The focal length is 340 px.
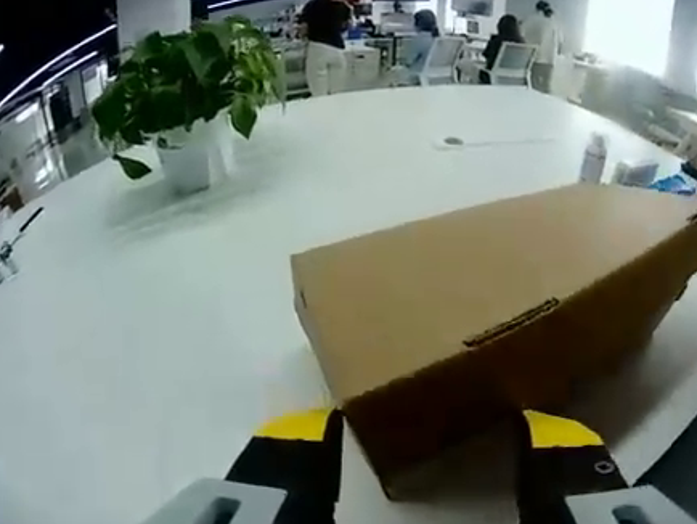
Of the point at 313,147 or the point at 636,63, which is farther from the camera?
the point at 636,63

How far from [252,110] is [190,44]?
0.15m

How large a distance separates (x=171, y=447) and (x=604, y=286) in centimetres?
30.9

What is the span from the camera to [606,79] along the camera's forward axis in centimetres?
298.7

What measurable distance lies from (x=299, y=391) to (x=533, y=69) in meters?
3.74

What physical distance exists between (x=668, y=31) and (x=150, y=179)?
17.085 ft

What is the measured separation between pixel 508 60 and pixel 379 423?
328.4cm

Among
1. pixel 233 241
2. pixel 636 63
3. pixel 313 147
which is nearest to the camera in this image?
pixel 233 241

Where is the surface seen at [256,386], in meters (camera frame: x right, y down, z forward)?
(-0.080, 0.100, 0.261)

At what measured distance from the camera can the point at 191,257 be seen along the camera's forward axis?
409 mm

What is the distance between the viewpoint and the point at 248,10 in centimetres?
489.1

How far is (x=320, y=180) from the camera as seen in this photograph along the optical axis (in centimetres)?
53.0

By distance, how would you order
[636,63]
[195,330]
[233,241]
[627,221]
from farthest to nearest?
[636,63], [233,241], [195,330], [627,221]

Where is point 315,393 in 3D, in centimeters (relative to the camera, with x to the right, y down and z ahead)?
(-2.9, 10.1, 25.1)

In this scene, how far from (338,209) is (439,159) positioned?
8.77 inches

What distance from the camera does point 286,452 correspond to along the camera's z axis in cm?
8.5

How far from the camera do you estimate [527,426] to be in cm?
8.7

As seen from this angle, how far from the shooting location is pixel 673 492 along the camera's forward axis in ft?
0.37

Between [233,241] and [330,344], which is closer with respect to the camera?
[330,344]

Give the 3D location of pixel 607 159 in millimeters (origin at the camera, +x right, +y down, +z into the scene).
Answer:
(540, -225, 542)

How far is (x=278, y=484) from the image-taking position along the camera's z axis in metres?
0.07

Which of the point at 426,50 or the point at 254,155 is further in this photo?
the point at 426,50

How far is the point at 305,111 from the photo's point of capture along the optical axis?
893 mm
